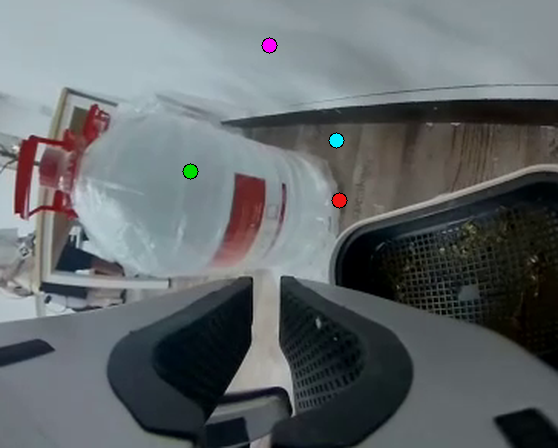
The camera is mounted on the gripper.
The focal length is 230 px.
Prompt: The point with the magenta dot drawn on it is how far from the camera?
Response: 233 millimetres, roughly.

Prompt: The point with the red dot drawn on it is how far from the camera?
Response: Looks like 470 millimetres.

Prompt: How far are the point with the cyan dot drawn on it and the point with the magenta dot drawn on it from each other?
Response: I'd say 280 millimetres.

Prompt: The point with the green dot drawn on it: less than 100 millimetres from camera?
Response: No

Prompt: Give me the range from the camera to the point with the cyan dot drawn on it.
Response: Estimated at 473 millimetres.

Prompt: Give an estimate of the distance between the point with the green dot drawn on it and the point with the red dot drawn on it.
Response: 304 millimetres or so.

